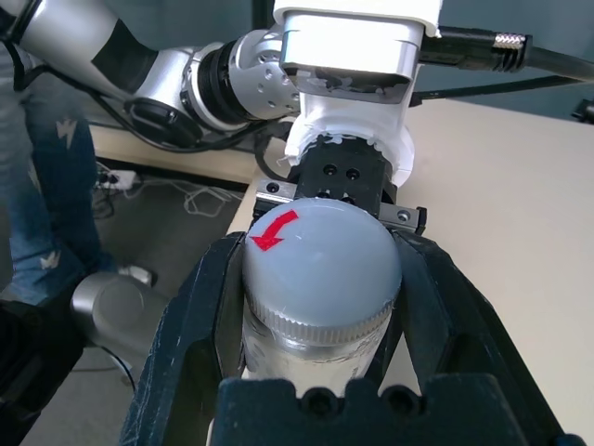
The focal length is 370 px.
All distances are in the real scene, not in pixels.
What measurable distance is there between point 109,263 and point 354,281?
1193mm

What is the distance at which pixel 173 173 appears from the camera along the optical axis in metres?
1.490

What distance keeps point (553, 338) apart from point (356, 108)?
0.311 m

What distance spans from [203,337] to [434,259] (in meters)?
0.063

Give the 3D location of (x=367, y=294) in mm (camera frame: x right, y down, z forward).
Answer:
(22, 21, 105)

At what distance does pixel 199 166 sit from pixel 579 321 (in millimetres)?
1269

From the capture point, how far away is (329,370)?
11.7 centimetres

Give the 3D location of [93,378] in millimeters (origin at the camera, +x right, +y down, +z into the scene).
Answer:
(-548, 433, 1003)

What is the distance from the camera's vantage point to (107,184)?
1.390m

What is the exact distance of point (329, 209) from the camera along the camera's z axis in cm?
12.6

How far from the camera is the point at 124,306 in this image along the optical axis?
18.97 inches

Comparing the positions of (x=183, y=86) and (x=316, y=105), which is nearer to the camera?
(x=316, y=105)

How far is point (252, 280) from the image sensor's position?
0.354 feet

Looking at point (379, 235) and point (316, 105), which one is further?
point (316, 105)

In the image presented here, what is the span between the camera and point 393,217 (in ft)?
0.580

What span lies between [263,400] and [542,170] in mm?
611

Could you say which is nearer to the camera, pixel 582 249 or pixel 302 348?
pixel 302 348

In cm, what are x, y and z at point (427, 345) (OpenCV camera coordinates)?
(3.3, 3.0, 8.9)

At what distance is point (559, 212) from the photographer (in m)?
0.467

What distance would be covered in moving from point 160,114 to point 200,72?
53 mm

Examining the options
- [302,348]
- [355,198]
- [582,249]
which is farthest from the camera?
[582,249]

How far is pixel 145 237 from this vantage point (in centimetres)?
124.0

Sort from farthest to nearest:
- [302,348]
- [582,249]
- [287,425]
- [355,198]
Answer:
[582,249]
[355,198]
[302,348]
[287,425]
